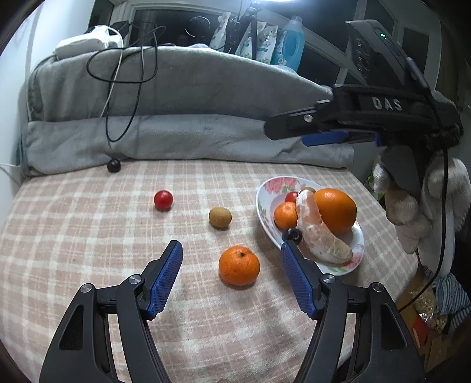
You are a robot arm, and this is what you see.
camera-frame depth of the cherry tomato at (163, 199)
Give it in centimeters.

Roughly 21.3 cm.

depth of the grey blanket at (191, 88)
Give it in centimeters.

Roughly 28.0 cm.

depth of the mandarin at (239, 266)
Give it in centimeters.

Roughly 15.3 cm.

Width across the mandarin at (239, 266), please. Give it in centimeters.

About 3.9 cm, judging by the image.

